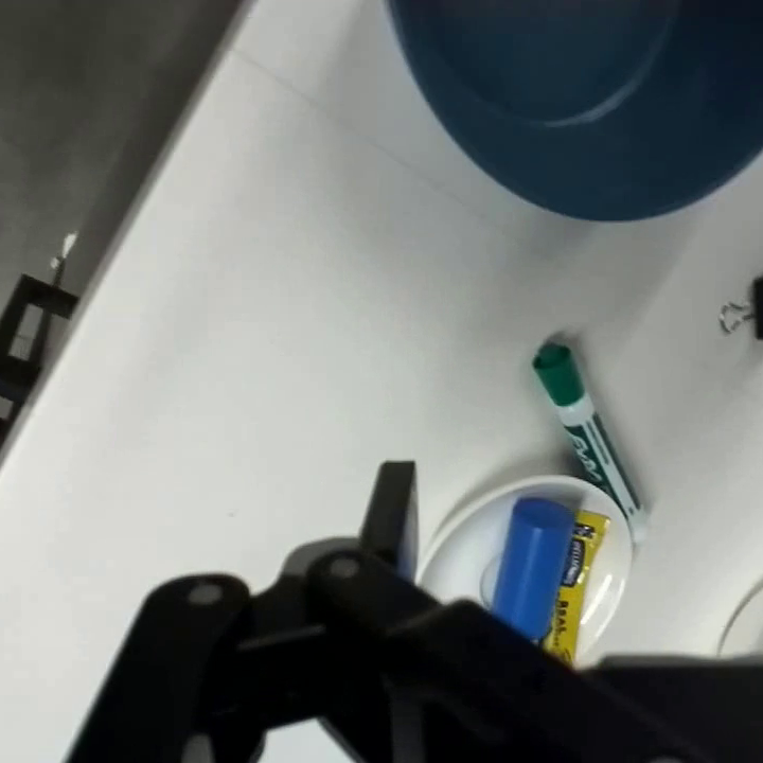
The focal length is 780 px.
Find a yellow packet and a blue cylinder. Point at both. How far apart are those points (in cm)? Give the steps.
Yellow packet: pixel (580, 571), depth ≈ 38.7 cm
Blue cylinder: pixel (532, 566), depth ≈ 35.1 cm
Difference in the image plane ≈ 2.8 cm
Depth difference = 38.7 − 35.1 = 3.6 cm
Total distance = √(difference in the image plane² + depth difference²) = √(2.8² + 3.6²) = 4.6 cm
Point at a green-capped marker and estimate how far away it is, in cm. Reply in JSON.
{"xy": [590, 441], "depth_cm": 36.2}
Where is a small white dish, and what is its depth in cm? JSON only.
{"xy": [462, 551], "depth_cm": 36.8}
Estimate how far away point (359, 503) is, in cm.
34.1
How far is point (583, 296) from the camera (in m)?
0.35
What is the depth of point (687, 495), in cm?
42.3
